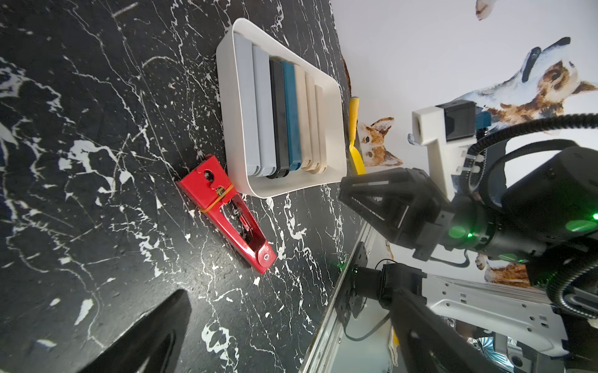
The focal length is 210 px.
Prompt: What 3D move, in the hand's own frame, puts the fingertips on the white storage box seen at (226, 96)? (in m) Number only. Positive means right and down and forward.
Response: [-0.072, -0.063, +0.184]

Prompt: How far should the end effector advance along its axis to be level with the red pruning pliers seen at (207, 185)? (in m) Number only.
Response: 0.120

Prompt: what's the side-to-side gap from the fingers to the red pruning pliers seen at (207, 185)
(in m) Number only. Positive means right.
Response: -0.082

